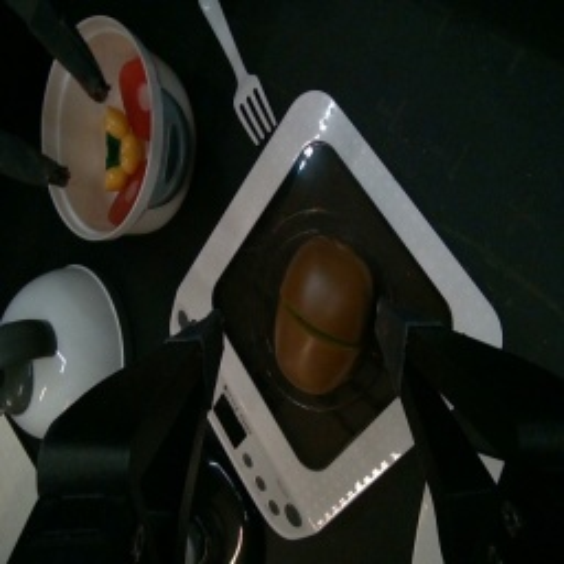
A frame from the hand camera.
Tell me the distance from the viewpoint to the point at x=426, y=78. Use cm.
20.3 centimeters.

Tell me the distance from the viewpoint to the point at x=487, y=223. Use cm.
19.2 centimeters.

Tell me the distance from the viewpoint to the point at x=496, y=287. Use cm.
19.1 centimeters.

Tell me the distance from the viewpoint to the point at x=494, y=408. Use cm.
7.7 centimeters.

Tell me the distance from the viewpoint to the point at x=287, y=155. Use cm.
22.3 centimeters.

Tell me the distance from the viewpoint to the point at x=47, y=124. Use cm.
25.7 centimeters.

